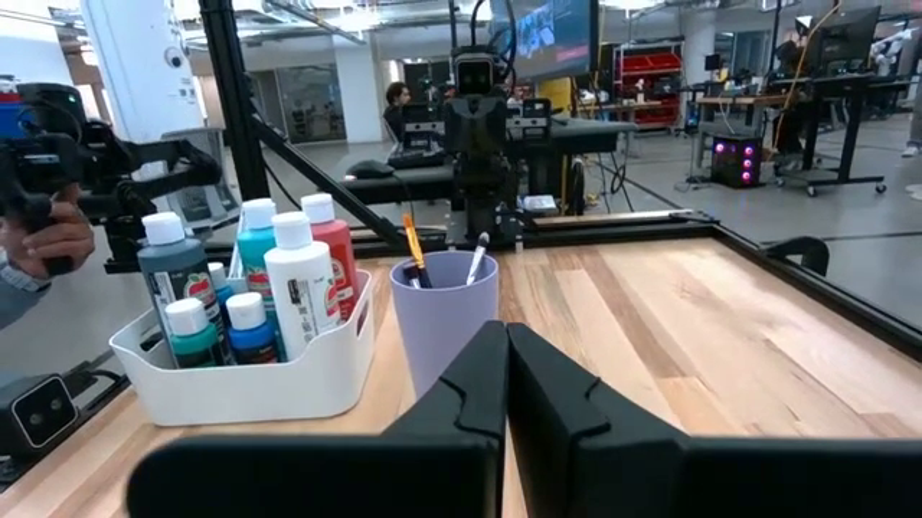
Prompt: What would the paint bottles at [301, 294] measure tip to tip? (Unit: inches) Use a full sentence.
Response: Measured end to end, the paint bottles at [301, 294] is approximately 3.8in.

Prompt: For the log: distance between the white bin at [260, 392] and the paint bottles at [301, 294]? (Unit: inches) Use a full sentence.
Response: The straight-line distance between the white bin at [260, 392] and the paint bottles at [301, 294] is 3.6in.

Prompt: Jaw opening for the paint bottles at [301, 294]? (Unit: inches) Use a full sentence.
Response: A grasp on the paint bottles at [301, 294] requires a jaw opening of about 1.8in.

